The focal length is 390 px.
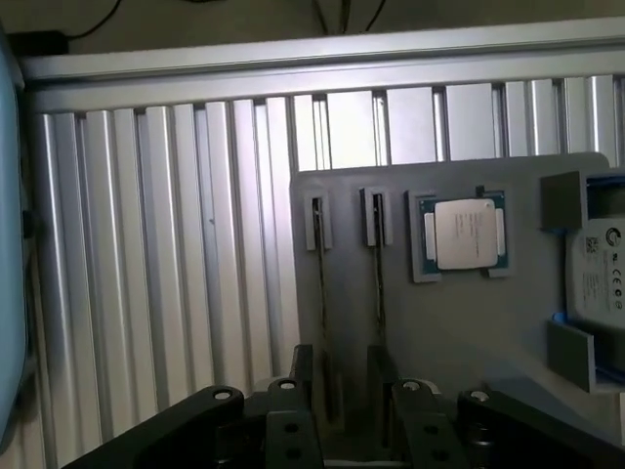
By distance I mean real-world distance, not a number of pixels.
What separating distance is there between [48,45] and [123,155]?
117.0cm

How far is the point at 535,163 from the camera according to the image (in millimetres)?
247

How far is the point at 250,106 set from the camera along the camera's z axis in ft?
0.842

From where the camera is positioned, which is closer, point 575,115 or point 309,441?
point 309,441

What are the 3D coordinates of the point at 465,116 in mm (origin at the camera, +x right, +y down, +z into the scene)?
(102, -81, 254)

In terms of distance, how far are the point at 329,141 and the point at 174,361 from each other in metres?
0.181

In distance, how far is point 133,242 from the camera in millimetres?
259

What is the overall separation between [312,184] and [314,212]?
2.7cm

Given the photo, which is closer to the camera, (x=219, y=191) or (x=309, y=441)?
(x=309, y=441)

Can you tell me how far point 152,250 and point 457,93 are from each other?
23.0cm

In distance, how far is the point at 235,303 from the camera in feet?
0.848

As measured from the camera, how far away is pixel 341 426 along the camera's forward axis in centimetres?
24.0

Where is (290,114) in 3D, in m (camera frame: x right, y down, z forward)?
(-0.014, -0.083, 0.257)

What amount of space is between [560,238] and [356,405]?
170mm

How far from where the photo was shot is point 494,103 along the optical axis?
257mm

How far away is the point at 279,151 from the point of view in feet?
0.843

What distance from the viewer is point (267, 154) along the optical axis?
0.258 metres

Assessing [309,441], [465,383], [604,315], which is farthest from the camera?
[465,383]

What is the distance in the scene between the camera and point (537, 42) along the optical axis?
251 millimetres

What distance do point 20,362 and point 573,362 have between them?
32.5cm

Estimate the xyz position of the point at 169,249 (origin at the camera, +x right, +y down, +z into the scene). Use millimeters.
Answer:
(-96, 7, 259)

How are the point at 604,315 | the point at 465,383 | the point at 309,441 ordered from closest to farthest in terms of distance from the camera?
the point at 309,441
the point at 604,315
the point at 465,383

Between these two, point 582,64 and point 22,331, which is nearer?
point 22,331
